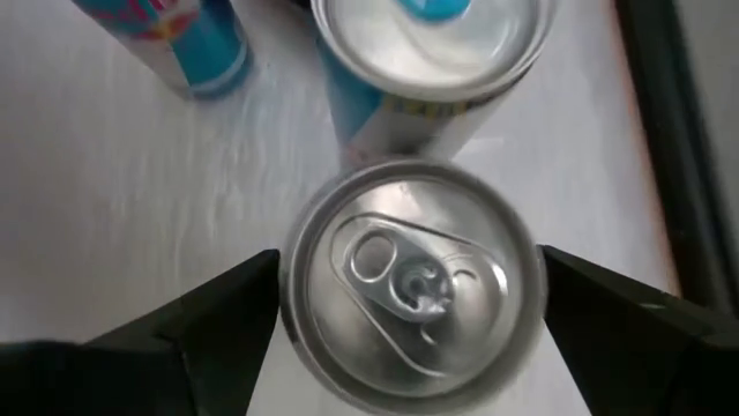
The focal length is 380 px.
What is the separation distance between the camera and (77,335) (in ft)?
0.641

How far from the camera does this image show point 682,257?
0.201 metres

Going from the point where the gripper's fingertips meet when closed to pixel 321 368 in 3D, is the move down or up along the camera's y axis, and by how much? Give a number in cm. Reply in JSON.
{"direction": "down", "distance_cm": 1.8}

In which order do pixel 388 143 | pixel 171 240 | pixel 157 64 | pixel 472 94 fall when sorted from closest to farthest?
pixel 472 94 < pixel 388 143 < pixel 157 64 < pixel 171 240

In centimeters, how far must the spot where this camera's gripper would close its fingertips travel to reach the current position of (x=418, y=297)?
2.4

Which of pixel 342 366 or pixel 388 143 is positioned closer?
pixel 342 366

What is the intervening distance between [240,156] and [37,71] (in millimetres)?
132

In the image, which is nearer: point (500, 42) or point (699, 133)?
point (500, 42)

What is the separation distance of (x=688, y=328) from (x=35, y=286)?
0.271 m

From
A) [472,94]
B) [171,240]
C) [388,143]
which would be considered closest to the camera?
[472,94]

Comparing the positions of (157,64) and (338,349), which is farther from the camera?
(157,64)

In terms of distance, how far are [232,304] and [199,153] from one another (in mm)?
163

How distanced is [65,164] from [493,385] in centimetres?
24.3

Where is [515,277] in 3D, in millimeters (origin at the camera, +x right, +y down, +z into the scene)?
(35, 17, 88)

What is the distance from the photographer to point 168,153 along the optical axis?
0.211 m

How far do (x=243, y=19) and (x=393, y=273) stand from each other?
8.03 inches

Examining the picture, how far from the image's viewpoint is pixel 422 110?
3.23 inches

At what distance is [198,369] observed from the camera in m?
0.061

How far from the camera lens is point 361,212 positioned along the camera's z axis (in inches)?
3.54

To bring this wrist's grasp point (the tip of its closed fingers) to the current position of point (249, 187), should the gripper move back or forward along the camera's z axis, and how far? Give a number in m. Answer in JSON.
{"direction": "forward", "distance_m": 0.099}

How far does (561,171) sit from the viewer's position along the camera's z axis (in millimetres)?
212

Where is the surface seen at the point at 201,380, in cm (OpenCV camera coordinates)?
(-2.8, 2.9, 6.2)

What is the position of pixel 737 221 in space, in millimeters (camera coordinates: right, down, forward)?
(196, 8, 198)

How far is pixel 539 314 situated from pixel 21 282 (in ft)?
0.829

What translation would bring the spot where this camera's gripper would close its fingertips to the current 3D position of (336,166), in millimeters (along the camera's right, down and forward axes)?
(-28, -41, 101)

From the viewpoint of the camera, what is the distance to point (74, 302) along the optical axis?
19.8cm

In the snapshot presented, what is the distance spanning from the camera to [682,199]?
201 mm
